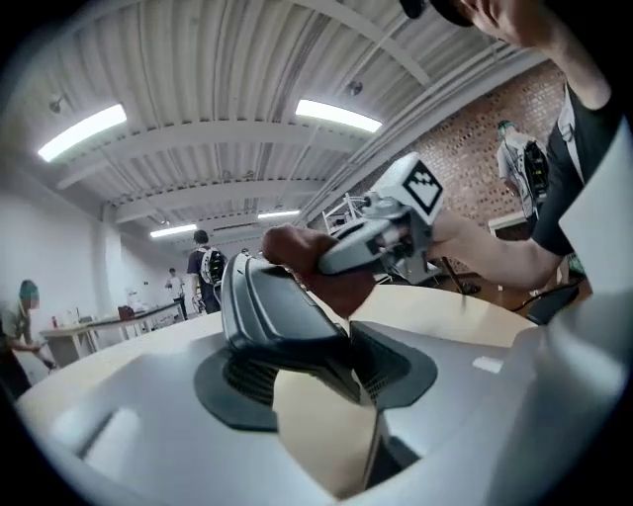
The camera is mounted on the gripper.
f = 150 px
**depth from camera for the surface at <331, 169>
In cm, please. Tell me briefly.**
350cm.

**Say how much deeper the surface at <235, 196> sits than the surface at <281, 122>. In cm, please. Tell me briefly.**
Approximately 115cm.

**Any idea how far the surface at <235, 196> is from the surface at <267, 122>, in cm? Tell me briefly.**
Somewhere around 177cm.

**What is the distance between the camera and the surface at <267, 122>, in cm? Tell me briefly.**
Close to 176cm.

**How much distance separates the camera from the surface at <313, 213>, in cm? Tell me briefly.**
Looks like 461cm.

